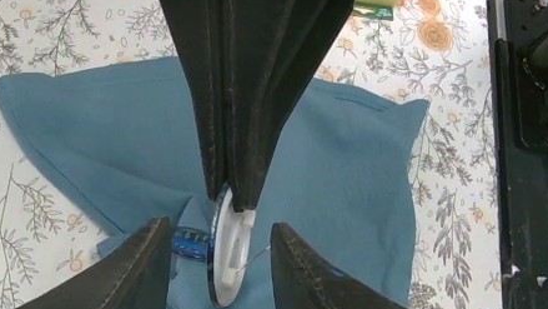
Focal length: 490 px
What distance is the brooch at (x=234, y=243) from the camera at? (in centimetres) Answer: about 15.5 cm
